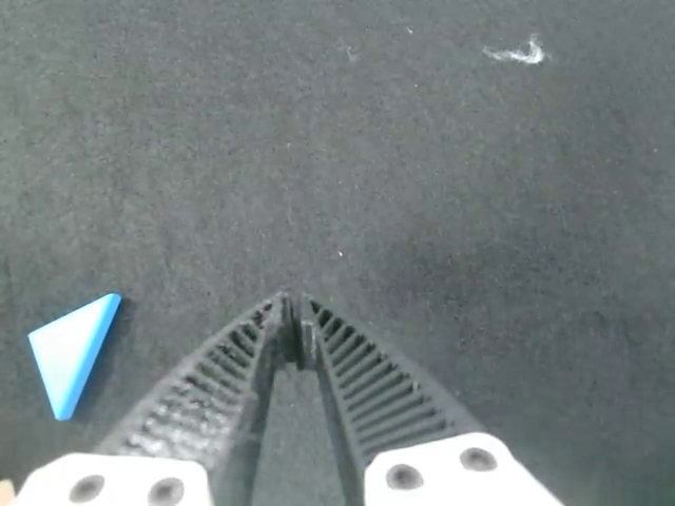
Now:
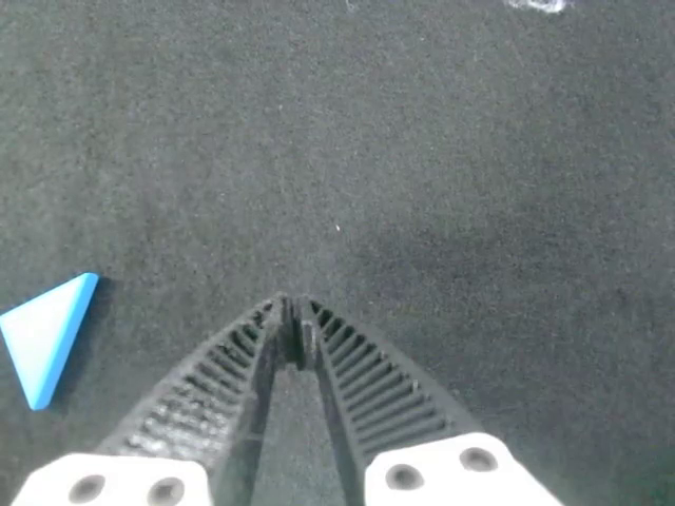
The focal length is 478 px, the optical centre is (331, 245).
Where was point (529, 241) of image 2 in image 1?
[515, 267]
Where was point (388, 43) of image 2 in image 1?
[386, 90]
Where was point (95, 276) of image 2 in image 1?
[118, 297]
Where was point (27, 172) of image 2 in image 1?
[58, 202]
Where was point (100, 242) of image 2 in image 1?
[123, 267]
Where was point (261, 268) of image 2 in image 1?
[269, 290]
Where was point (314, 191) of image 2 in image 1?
[319, 220]
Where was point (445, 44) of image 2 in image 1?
[436, 91]
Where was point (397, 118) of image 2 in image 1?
[393, 156]
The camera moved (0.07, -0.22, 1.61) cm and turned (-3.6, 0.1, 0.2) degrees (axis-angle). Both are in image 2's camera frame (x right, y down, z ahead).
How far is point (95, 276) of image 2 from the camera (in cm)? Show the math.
In image 1: (118, 297)
Lens distortion: small
With the camera's turn undone = (118, 297) rotated by (3.6, -0.1, -0.2) degrees = (118, 268)
Parallax in x = 118 - 95 = 23 px
Pixels from centre = 118 - 331 = -213 px
Depth = (focal length · move right - pixels from centre · move ahead) / parallax = (478 · 0.07 - (-213) · 1.61) / 23 = (33.46 - (-342.93)) / 23 = 376.39 / 23 = 16.4 cm
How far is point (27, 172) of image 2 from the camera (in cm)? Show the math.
In image 1: (58, 202)
Lens distortion: small
With the camera's turn undone = (58, 202) rotated by (3.6, -0.1, -0.2) degrees = (55, 172)
Parallax in x = 55 - 27 = 28 px
Pixels from centre = 55 - 331 = -276 px
Depth = (focal length · move right - pixels from centre · move ahead) / parallax = (478 · 0.07 - (-276) · 1.61) / 28 = (33.46 - (-444.36)) / 28 = 477.82 / 28 = 17.1 cm
